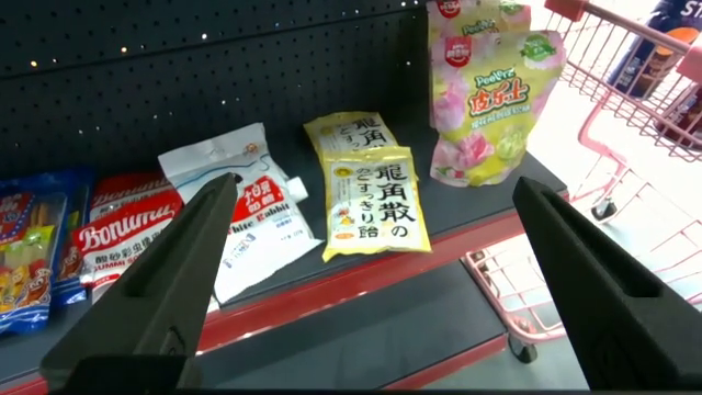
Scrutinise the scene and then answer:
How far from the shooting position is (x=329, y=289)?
44.0 centimetres

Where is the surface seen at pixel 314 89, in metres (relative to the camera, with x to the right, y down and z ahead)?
(-0.058, -0.190, 0.591)

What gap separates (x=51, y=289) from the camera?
0.396 meters

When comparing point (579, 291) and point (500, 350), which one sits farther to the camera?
point (500, 350)

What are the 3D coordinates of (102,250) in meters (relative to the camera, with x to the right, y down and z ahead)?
(-0.284, 0.053, 0.412)

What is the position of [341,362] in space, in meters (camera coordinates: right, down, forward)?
(-0.017, 0.333, 0.758)

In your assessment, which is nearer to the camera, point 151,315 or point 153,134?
point 151,315

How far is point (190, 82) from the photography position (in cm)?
51.1

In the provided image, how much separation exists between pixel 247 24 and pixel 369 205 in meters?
0.300

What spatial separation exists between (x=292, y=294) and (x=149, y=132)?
0.332 metres

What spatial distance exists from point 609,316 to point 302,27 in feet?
1.770

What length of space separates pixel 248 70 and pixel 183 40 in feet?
0.303

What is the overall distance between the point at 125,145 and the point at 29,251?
187 mm

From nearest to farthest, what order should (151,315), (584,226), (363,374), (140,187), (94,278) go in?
(151,315) → (584,226) → (94,278) → (140,187) → (363,374)

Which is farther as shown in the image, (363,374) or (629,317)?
(363,374)

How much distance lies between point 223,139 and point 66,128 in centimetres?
21.0

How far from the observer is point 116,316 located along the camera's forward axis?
0.072 metres

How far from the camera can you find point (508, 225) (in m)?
0.511

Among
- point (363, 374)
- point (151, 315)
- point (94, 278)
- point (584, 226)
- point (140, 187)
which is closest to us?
point (151, 315)

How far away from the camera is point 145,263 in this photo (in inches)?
3.34

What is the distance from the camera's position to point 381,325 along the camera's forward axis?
812 millimetres

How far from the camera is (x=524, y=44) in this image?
1.452 ft

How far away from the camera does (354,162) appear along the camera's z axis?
0.536 meters
